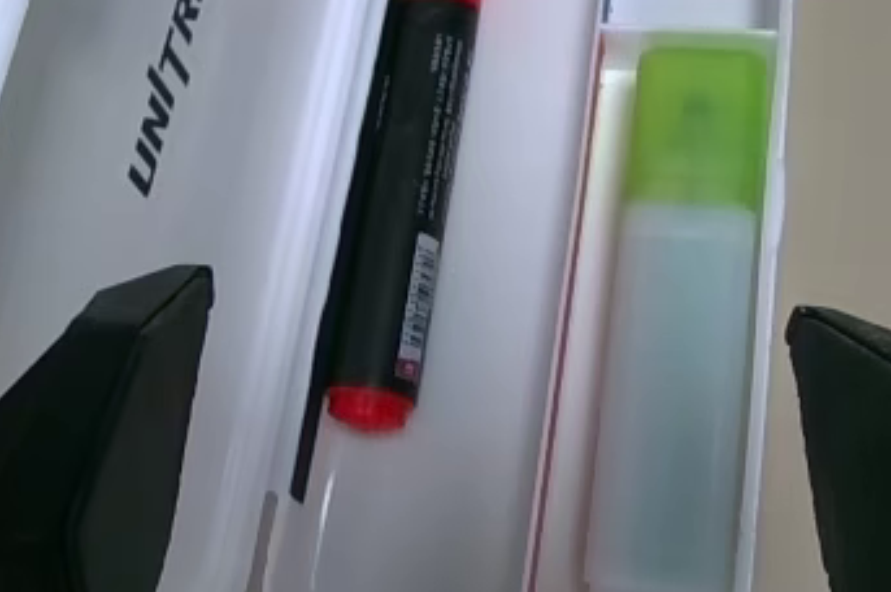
Prompt: Would you mind estimating how wide the lime-green cap near (702,99) is?
Response: Around 1 inch

Prompt: How far away from the viewer does the red-capped black marker near (372,385) sit?
Response: Around 8 inches

